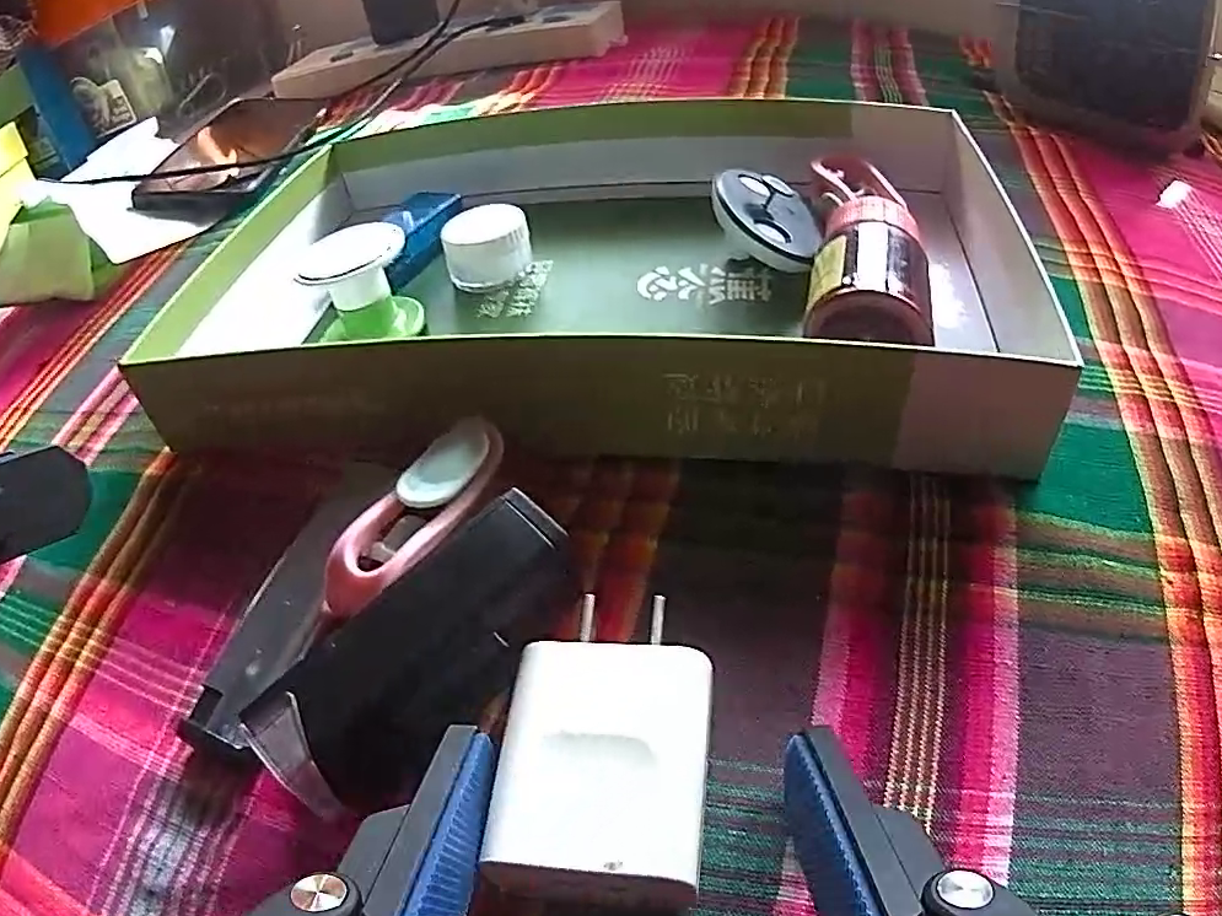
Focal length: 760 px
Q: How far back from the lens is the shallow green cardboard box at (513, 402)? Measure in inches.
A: Approximately 6.5 inches.
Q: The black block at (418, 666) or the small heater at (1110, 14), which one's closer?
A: The black block is closer.
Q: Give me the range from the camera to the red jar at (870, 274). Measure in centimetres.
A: Somewhere near 15.9 centimetres.
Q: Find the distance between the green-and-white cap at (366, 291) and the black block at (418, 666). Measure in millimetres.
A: My estimate is 124 millimetres.
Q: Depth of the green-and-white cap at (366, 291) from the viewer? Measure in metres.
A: Somewhere near 0.194 metres.
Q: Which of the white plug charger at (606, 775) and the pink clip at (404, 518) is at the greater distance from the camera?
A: The more distant is the pink clip.
